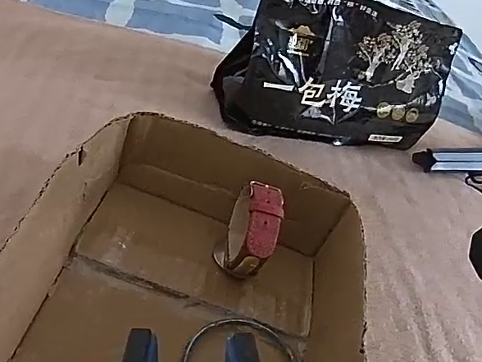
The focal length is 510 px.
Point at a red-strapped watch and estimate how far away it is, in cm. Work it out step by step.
Location: (256, 229)
Opposite edges: (233, 276), (271, 186)
Size in pixels = √((271 - 233)² + (276 - 186)²) = 98 px
Physical size ≈ 6.0 cm
Distance from the camera = focal length · physical size / size in pixels = 510 · 6.0 / 98 = 31.2 cm
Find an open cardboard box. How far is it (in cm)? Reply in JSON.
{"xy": [355, 274], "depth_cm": 28.0}
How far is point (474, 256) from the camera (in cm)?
13.8
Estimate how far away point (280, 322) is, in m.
0.31
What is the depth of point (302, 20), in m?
0.41
